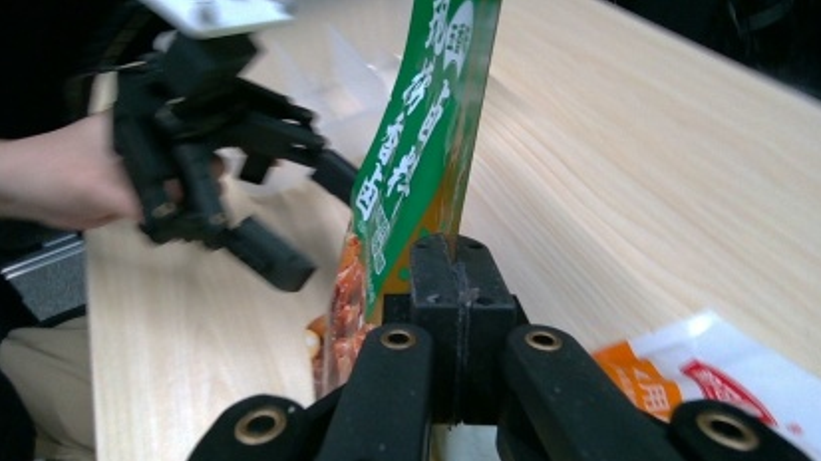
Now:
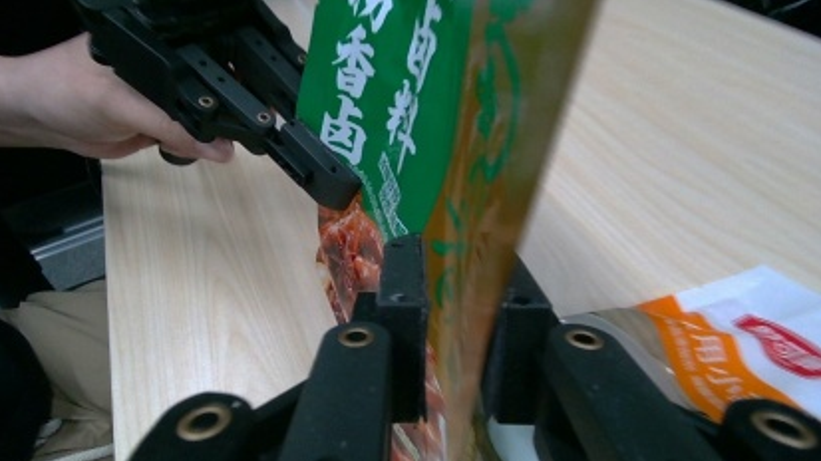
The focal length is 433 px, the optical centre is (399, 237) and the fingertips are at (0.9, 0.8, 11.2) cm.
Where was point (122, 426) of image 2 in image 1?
out of view
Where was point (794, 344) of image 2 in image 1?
[731, 390]
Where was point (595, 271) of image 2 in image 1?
[557, 316]
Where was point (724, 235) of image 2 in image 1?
[675, 281]
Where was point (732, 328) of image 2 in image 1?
[678, 375]
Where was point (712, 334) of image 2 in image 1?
[659, 383]
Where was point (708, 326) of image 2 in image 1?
[656, 374]
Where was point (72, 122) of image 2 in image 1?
[53, 201]
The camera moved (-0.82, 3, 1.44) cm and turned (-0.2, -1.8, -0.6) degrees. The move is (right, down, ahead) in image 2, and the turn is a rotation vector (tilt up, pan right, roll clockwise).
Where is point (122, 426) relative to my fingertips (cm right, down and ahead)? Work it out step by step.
In image 1: out of view, so can't triangulate
Depth by eye ~ 22.0 cm
Right of the camera ~ -14.3 cm
Down from the camera ~ 9.7 cm
From the fingertips = (right, down, depth) - fingertips = (-14.3, 9.7, 22.0) - (0.9, 0.8, 11.2) = (-15.2, 8.9, 10.8) cm
Between the fingers? no
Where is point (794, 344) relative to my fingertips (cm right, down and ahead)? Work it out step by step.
In image 1: (731, 390)
Lens distortion: small
Without the rotation = (731, 390) rotated by (0.2, 1.8, 0.6) degrees = (751, 396)
Parallax in y = 396 - 344 = 52 px
Pixels from centre = 396 - 237 = 159 px
Depth = (focal length * move down - pixels from centre * move ahead) / parallax = (433 * 3 - 159 * 1.44) / 52 = (1299 - 228.96) / 52 = 1070.04 / 52 = 20.6 cm
Right of the camera ~ 19.0 cm
Down from the camera ~ 5.1 cm
From the fingertips = (right, down, depth) - fingertips = (19.0, 5.1, 20.6) - (0.9, 0.8, 11.2) = (18.1, 4.3, 9.4) cm
Between the fingers? no
